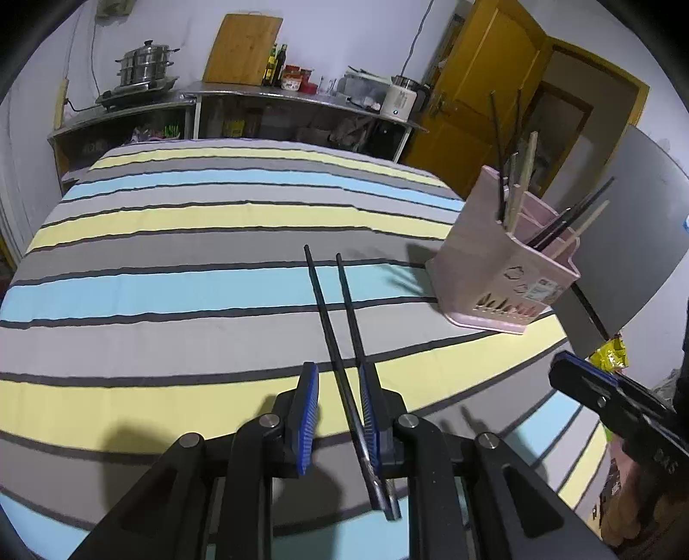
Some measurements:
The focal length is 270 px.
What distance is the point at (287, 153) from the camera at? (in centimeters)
41.5 cm
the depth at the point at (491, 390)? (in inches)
8.4 in
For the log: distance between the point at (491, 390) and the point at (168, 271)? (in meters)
0.313 m
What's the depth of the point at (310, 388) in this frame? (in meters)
0.100 m
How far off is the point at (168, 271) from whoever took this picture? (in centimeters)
19.3 cm
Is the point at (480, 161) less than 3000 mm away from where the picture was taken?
yes
